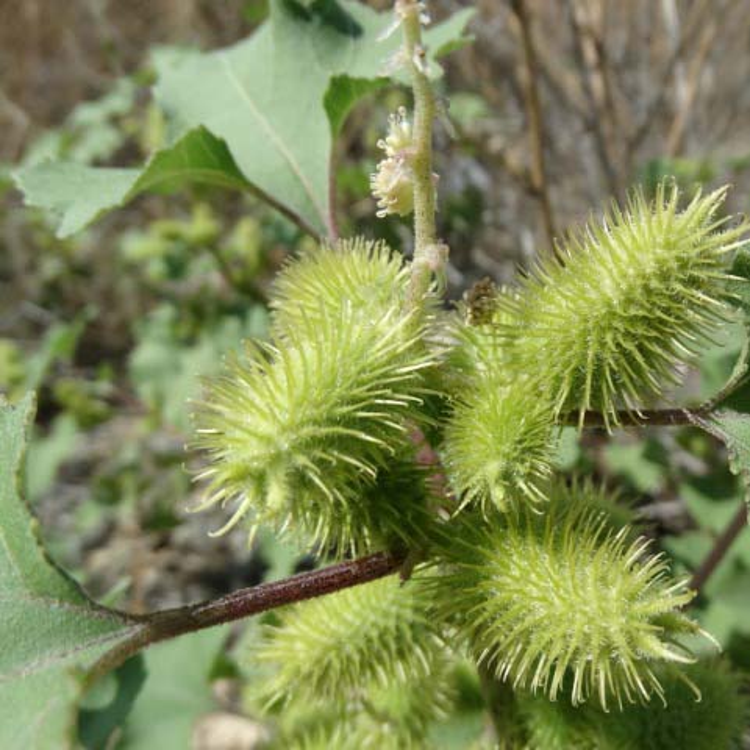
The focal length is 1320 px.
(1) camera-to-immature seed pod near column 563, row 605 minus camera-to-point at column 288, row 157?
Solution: About -59 mm.
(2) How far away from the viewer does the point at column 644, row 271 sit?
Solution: It's 129 mm away.
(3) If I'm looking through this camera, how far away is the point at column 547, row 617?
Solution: 128 mm, roughly.
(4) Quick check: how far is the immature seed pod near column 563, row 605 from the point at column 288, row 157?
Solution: I'd say 88 mm.
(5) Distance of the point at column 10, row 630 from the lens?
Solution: Somewhere near 133 mm.
